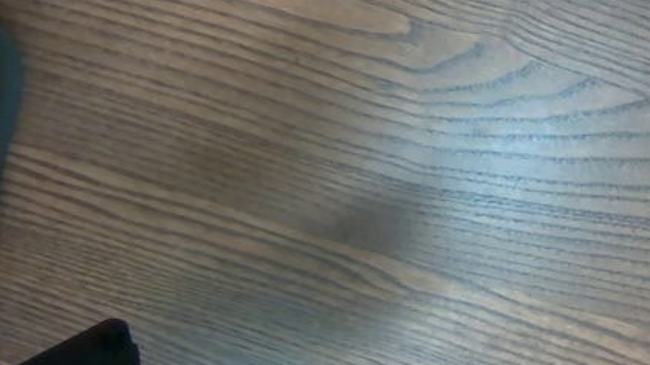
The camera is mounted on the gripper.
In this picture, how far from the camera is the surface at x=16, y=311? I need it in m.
Roughly 0.284 m
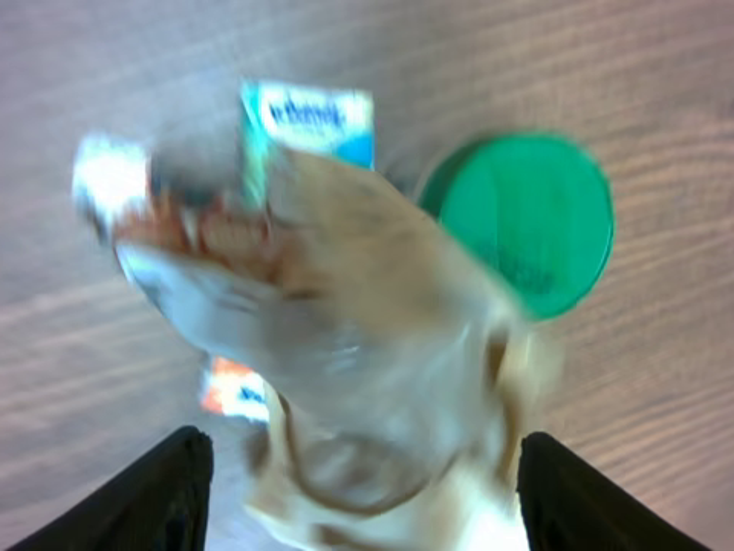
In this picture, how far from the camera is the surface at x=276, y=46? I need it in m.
Roughly 0.212 m
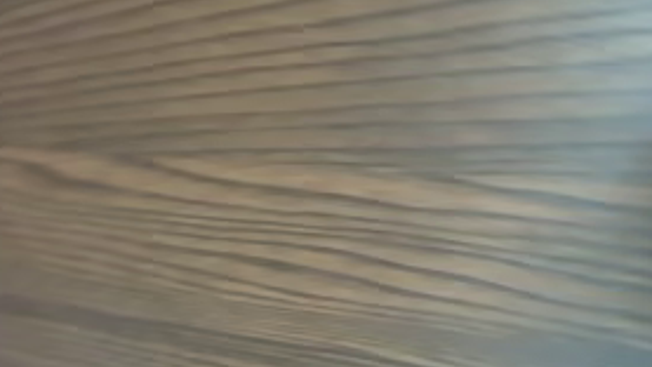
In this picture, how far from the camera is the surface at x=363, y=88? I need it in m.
Roughly 0.276 m
